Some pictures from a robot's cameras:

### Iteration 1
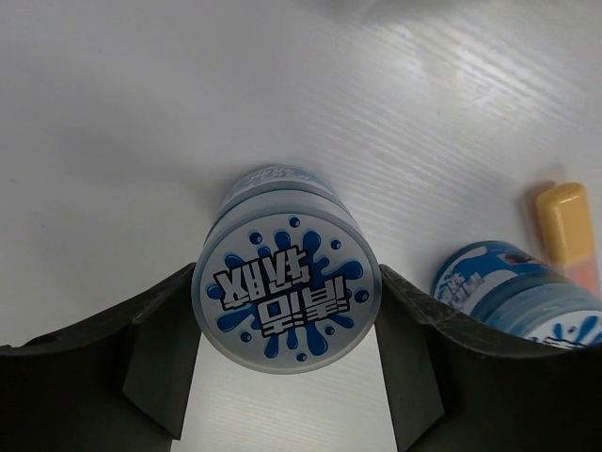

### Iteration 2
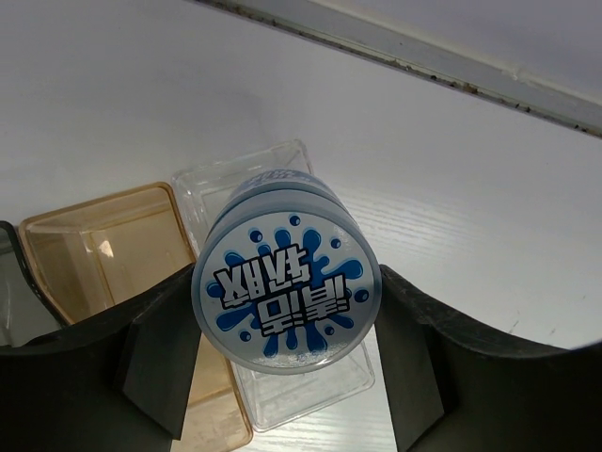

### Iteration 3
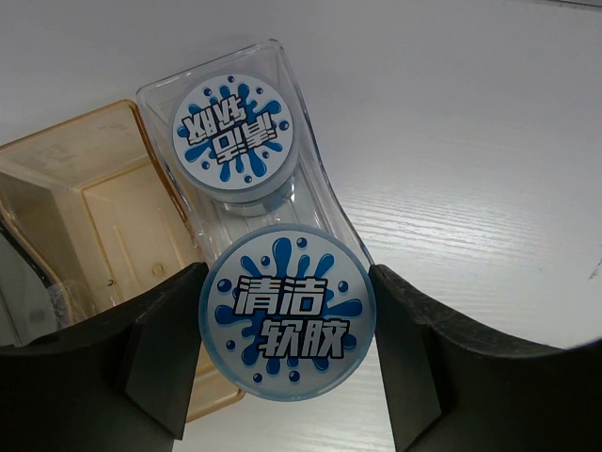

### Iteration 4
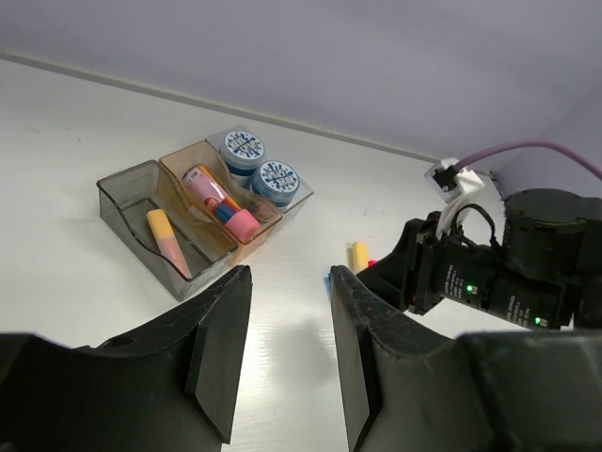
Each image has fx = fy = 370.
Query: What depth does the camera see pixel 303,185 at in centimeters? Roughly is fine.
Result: The distance from the camera to pixel 303,185 is 56 cm.
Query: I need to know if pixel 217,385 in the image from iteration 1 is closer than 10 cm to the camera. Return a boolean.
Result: False
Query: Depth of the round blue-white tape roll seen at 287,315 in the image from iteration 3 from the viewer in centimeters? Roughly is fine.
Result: From where the picture was taken, the round blue-white tape roll seen at 287,315 in the image from iteration 3 is about 12 cm away.
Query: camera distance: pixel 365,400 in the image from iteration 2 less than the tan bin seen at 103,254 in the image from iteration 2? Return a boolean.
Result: False
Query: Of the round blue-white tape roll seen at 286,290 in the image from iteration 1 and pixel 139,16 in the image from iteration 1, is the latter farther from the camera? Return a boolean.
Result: True
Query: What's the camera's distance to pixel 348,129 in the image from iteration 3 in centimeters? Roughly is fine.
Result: The z-distance from the camera to pixel 348,129 in the image from iteration 3 is 26 cm.
